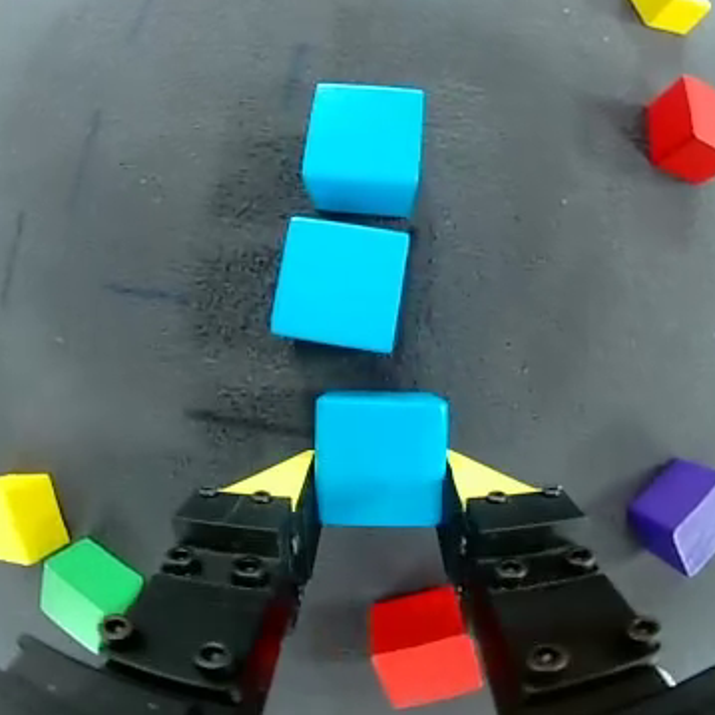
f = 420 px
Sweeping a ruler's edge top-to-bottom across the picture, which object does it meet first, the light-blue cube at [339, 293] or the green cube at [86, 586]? the light-blue cube
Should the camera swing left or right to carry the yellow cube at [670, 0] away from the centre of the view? left
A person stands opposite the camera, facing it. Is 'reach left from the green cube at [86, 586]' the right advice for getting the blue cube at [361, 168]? yes
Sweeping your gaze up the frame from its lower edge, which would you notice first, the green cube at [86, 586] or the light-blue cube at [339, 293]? the green cube
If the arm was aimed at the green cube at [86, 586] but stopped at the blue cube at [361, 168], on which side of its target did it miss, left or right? right
